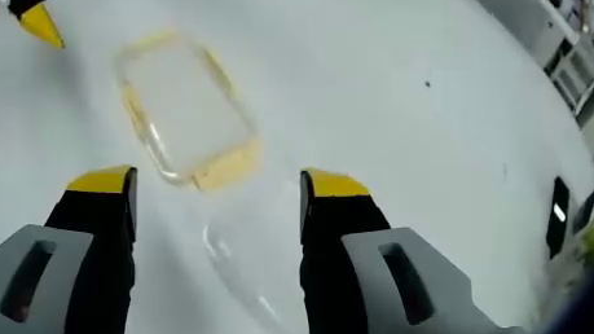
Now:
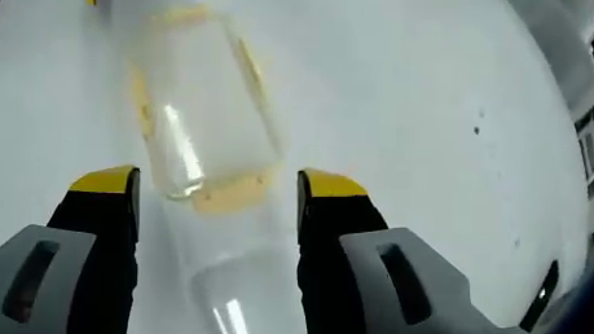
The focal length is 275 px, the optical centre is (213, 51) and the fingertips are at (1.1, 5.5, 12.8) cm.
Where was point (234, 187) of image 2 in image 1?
[222, 161]
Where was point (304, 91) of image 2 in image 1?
[266, 82]
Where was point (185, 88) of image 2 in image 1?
[163, 97]
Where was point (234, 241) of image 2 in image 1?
[232, 208]
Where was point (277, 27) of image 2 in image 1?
[232, 37]
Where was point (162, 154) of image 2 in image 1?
[156, 149]
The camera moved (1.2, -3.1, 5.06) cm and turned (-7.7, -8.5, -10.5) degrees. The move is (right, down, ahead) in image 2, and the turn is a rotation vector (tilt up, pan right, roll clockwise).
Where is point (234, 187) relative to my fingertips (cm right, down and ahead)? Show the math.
Match in image 1: (222, 161)
Lens distortion: large, but it has little effect on this depth
Corrected for the turn = (222, 161) rotated by (7.7, 8.5, 10.5) degrees = (245, 125)
Shift in y = 125 − 187 = -62 px
Pixels from centre = 125 − 51 = 74 px
Depth = (focal length × move down − pixels from centre × move ahead) ÷ shift = (275 × (-3.1) − 74 × 5.06) ÷ (-62) = (-852.5 − 374.44) ÷ (-62) = -1226.94 ÷ (-62) = 19.8 cm
Right of the camera ≈ 1.7 cm
Down from the camera ≈ 10.7 cm
Offset = (right, down, depth) − fingertips = (1.7, 10.7, 19.8) − (1.1, 5.5, 12.8) = (0.6, 5.2, 7.0) cm
Is that point where the fingertips would close? no
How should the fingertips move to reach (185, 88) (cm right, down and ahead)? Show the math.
Match in image 1: (163, 97)
Lens distortion: small
Corrected for the turn = (163, 97) rotated by (7.7, 8.5, 10.5) degrees = (201, 53)
Shift in y = 53 − 88 = -35 px
Pixels from centre = 53 − 51 = 2 px
Depth = (focal length × move down − pixels from centre × move ahead) ÷ shift = (275 × (-3.1) − 2 × 5.06) ÷ (-35) = (-852.5 − 10.12) ÷ (-35) = -862.62 ÷ (-35) = 24.6 cm
Right of the camera = (x − centre x) × depth ÷ focal length = (185 − 213) × 24.6 ÷ 275 = -2.5 cm
Down from the camera = (y − centre y) × depth ÷ focal length = (88 − 51) × 24.6 ÷ 275 = 3.3 cm
Offset = (right, down, depth) − fingertips = (-2.5, 3.3, 24.6) − (1.1, 5.5, 12.8) = (-3.6, -2.2, 11.8) cm
Is that point where the fingertips would close? no
